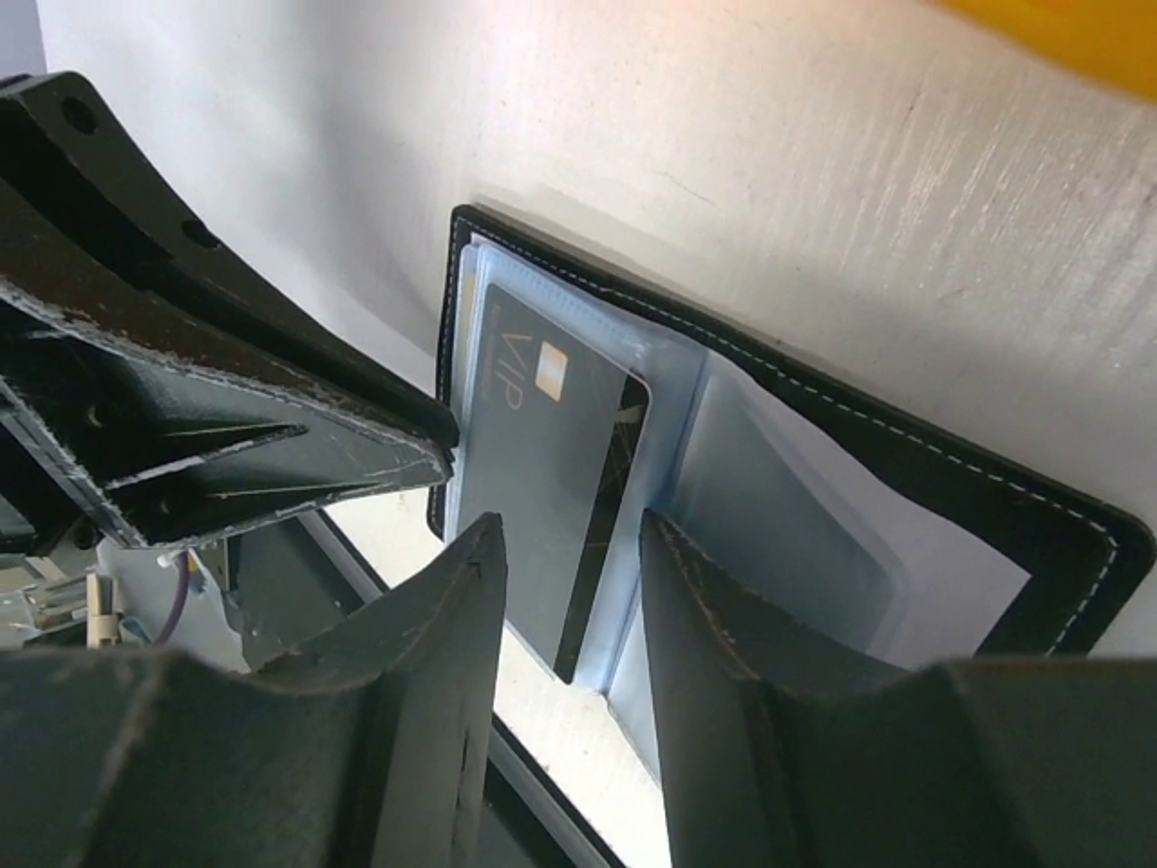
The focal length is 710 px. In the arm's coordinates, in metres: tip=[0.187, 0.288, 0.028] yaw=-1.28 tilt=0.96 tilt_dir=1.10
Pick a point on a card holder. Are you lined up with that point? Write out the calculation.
Card holder: pixel (1081, 552)
Going straight down, the gripper lands at: (607, 513)
Gap right in the picture ≈ 0.084 m
Gap up in the picture ≈ 0.015 m, after correcting for the viewing angle (in raw pixels, the point is below the landing spot)
Picture right, in the arm's axes = (cos(yaw), sin(yaw)) = (cos(-1.28), sin(-1.28)) = (0.287, -0.958)
Picture up, in the arm's axes = (-sin(yaw), cos(yaw)) = (0.958, 0.287)
Move = gap right · picture right + gap up · picture up = 0.084 · (0.287, -0.958) + 0.015 · (0.958, 0.287) = (0.038, -0.076) m
New position = tip + move = (0.187, 0.288) + (0.038, -0.076) = (0.225, 0.212) m
Distance to move = √(0.038² + (-0.076)²) = 0.085 m
Lined up (within 0.02 m)? 0.085 ≥ 0.02, so no
